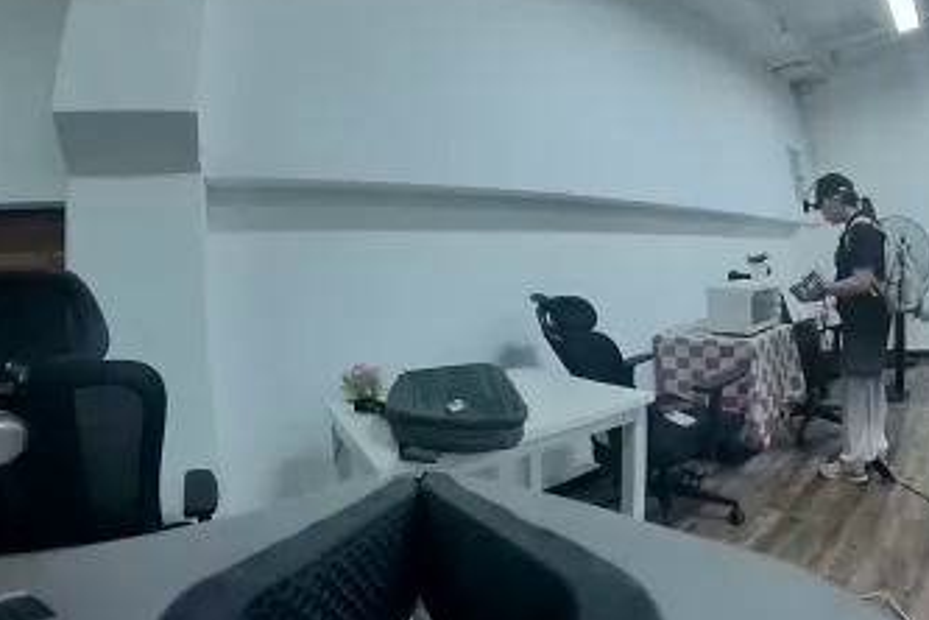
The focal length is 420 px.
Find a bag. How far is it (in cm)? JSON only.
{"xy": [428, 414], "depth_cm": 84.1}
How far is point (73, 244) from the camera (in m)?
0.985
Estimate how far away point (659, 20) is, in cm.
242.3
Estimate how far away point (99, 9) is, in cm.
91.3
